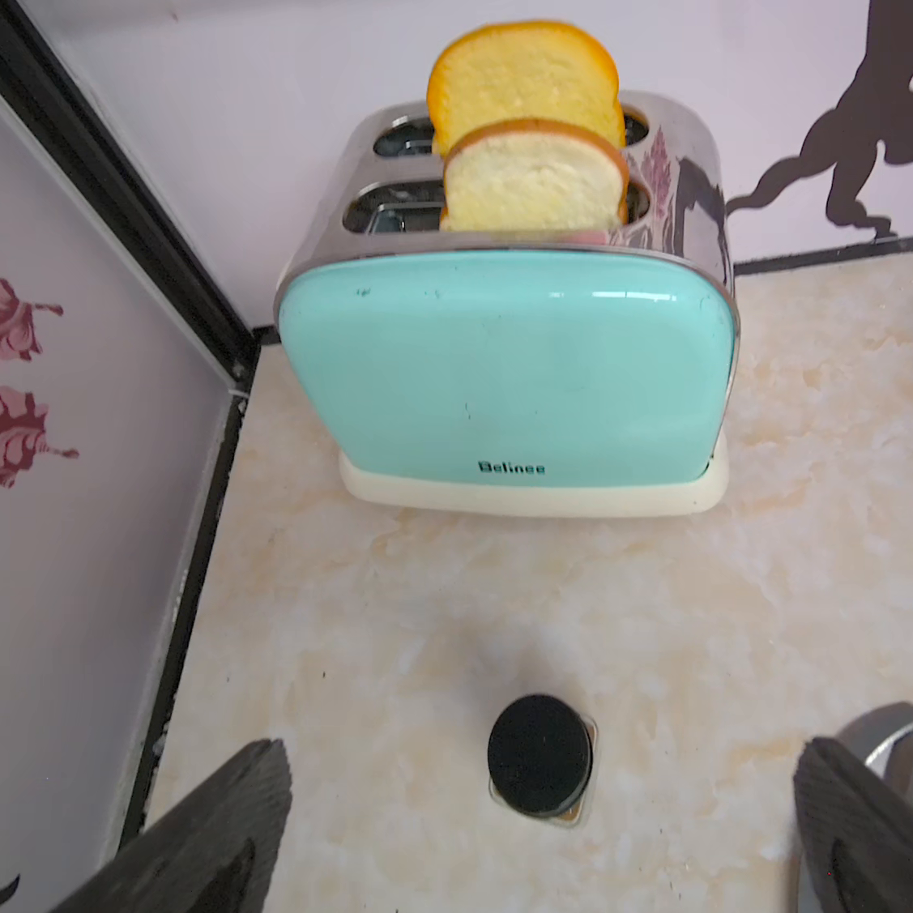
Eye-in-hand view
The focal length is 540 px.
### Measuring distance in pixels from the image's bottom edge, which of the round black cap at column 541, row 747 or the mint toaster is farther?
the mint toaster

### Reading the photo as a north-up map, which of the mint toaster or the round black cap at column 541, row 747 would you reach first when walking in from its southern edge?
the round black cap

